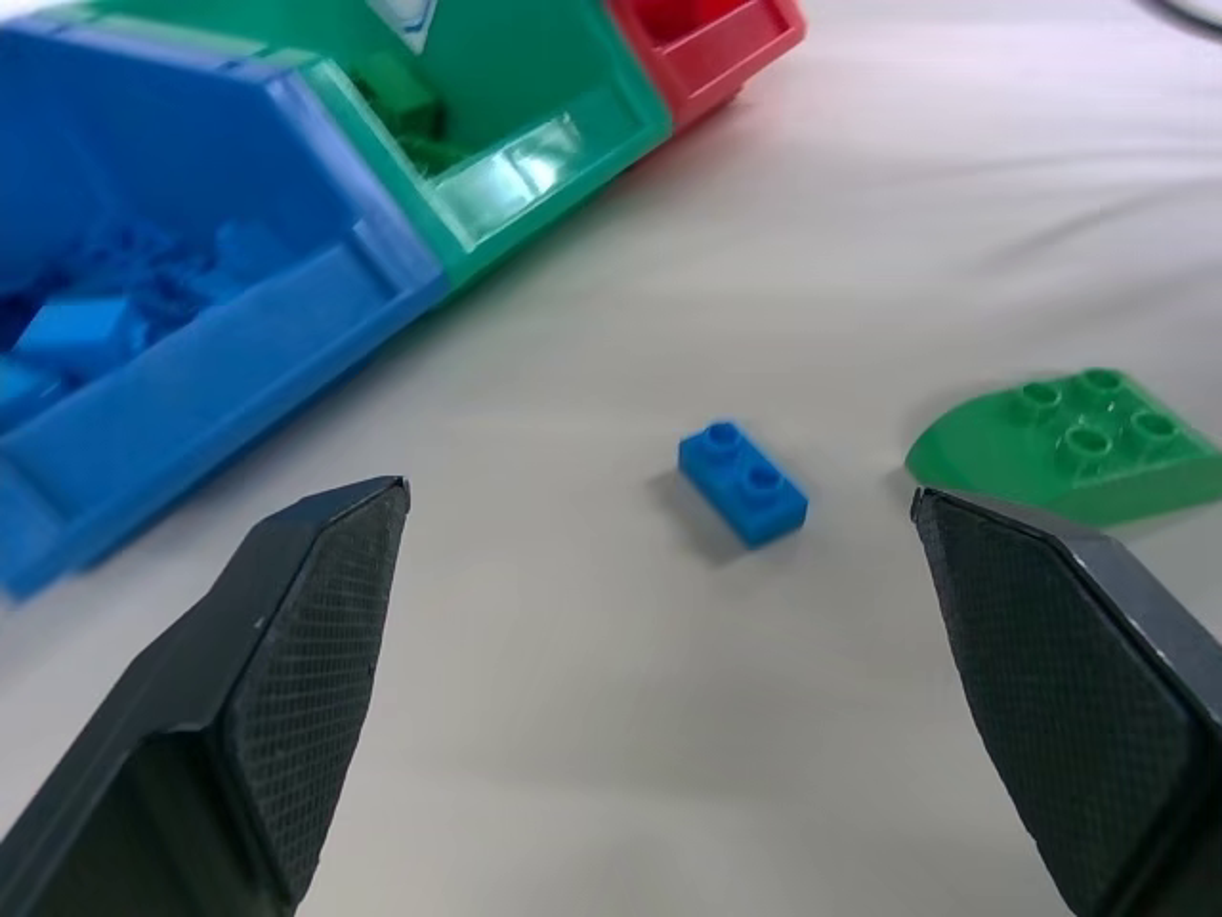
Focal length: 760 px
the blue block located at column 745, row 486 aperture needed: 0.6 in
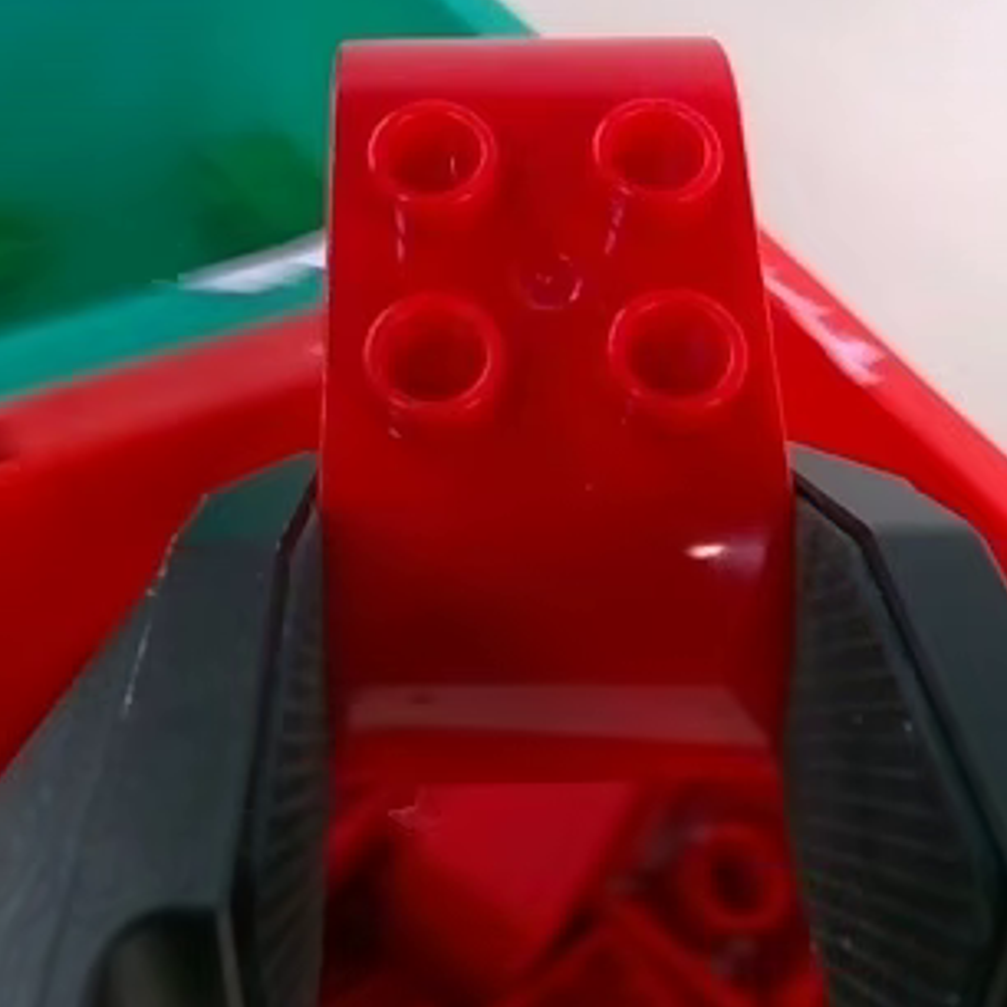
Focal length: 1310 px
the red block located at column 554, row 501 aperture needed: 1.2 in
